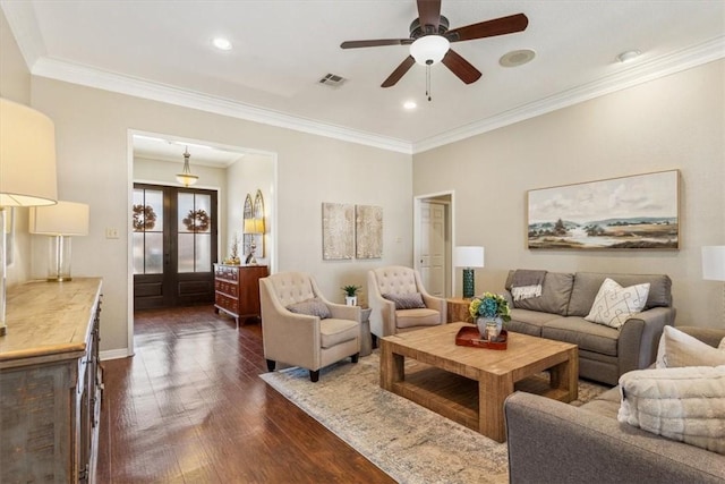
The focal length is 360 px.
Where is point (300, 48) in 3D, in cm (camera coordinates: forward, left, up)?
(322, 56, 175)

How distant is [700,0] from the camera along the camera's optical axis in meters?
2.62

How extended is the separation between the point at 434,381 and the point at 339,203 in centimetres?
321

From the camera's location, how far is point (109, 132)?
3.80 metres

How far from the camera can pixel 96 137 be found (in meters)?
3.74

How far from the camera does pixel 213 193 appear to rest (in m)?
7.88

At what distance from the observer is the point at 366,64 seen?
3.50 metres

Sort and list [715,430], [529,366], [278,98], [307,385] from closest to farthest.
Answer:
[715,430] → [529,366] → [307,385] → [278,98]

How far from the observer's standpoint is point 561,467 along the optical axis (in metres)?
1.17

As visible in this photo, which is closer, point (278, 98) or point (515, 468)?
point (515, 468)

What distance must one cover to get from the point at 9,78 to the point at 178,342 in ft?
10.3

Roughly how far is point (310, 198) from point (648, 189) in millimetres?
3990

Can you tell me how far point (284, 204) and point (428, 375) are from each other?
9.84 feet

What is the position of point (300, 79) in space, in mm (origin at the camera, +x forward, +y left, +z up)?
(3857, 668, 1754)

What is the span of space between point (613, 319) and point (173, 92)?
5.10 meters

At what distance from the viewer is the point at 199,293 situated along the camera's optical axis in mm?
7539

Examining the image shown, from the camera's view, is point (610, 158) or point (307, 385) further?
point (610, 158)

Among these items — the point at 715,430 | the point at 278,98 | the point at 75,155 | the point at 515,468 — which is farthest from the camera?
the point at 278,98

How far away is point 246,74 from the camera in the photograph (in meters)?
3.73

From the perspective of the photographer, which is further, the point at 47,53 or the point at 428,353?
the point at 47,53

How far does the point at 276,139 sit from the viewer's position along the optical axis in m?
4.93

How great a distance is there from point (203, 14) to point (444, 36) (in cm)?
185

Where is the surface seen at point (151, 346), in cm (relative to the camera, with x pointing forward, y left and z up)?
(434, 257, -127)
